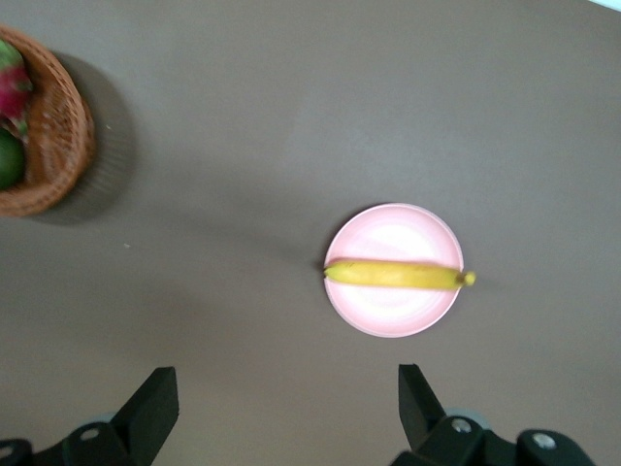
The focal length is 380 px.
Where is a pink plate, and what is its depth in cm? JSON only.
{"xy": [393, 316], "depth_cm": 57.4}
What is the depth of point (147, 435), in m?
0.121
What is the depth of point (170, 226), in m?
0.576
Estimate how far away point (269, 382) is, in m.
0.610
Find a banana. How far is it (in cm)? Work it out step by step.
Location: (393, 276)
Edges: (324, 270), (474, 279)
Size in the image = sqrt((474 - 324)^2 + (279 - 270)^2) = 150 px
Physical size: about 21.2 cm
Distance from the camera = focal length * physical size / size in the image = 380 * 21.2 / 150 = 53.7 cm
